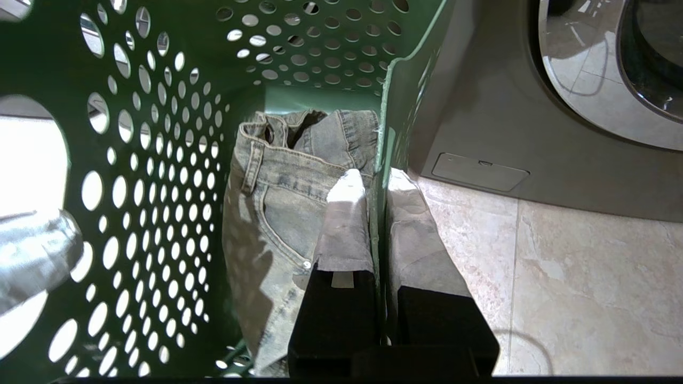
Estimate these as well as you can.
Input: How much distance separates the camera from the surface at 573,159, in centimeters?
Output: Approximately 56.5 cm.
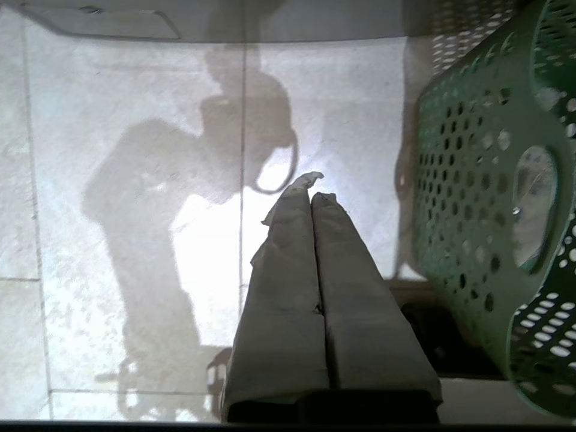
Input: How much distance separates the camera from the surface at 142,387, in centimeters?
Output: Approximately 68.0 cm.
